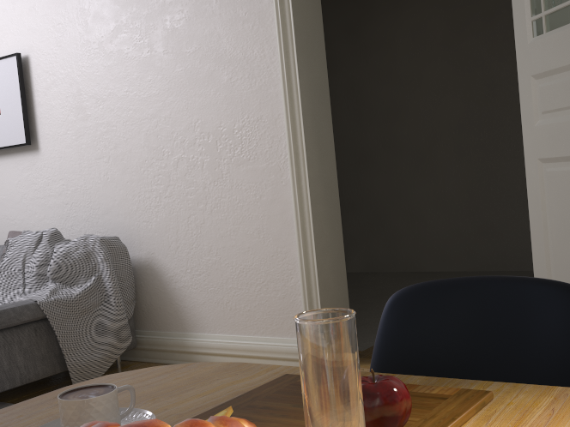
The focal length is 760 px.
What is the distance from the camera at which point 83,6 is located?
14.6ft

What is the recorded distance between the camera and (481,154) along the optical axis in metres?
6.64

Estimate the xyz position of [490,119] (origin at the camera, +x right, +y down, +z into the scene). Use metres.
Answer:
(1.78, -0.81, 6.56)

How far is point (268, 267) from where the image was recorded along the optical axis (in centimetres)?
386

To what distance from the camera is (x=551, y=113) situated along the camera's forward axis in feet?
9.13

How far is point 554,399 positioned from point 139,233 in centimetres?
379

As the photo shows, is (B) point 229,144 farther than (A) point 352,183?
No

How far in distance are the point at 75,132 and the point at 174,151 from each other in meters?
0.81

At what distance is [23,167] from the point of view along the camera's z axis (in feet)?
16.2

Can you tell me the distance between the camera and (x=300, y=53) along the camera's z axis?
12.0ft

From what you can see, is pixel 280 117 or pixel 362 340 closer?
pixel 280 117

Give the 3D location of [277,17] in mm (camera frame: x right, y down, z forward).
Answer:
(-35, -941, 3651)

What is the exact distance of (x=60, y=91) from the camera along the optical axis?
4.65 meters

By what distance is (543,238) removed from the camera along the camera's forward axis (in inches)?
115

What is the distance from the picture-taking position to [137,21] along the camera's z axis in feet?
13.9

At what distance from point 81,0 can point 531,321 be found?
3950 millimetres

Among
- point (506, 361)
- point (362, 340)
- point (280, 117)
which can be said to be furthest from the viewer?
point (362, 340)

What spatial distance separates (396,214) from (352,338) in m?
6.69

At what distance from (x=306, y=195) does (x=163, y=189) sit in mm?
957

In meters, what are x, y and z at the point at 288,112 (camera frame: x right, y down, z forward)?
(0.01, -0.49, 3.67)

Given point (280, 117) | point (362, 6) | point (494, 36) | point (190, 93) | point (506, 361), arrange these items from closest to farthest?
point (506, 361), point (280, 117), point (190, 93), point (494, 36), point (362, 6)

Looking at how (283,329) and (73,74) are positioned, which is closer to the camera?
(283,329)

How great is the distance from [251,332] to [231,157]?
916 millimetres
